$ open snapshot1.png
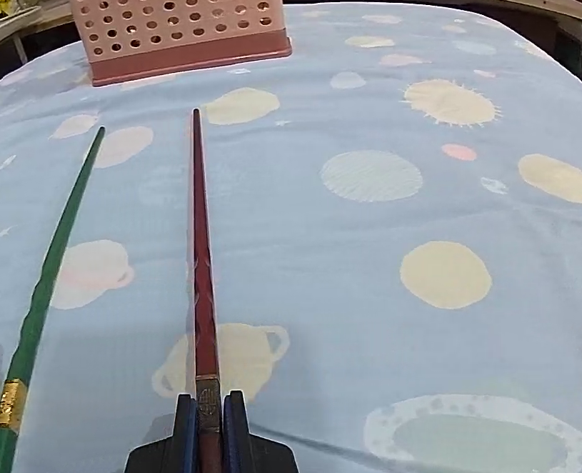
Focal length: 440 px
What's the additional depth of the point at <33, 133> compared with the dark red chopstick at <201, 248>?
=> 12.7 cm.
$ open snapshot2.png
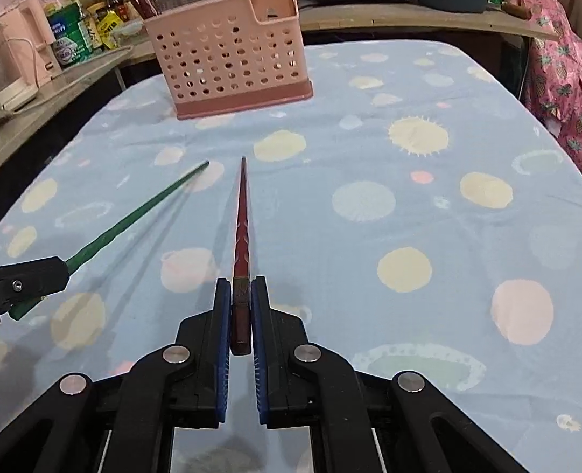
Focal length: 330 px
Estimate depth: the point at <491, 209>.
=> 22.0 cm.
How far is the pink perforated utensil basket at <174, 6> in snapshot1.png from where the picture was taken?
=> 33.0 cm.
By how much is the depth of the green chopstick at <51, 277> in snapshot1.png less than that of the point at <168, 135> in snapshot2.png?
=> 20.7 cm.
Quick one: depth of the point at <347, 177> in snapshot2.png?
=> 27.3 cm.
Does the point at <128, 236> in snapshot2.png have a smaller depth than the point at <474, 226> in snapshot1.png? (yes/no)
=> No.
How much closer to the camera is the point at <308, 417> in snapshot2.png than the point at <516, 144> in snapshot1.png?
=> 16.1 cm.
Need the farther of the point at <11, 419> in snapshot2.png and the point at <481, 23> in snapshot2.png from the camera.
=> The point at <481, 23> in snapshot2.png.
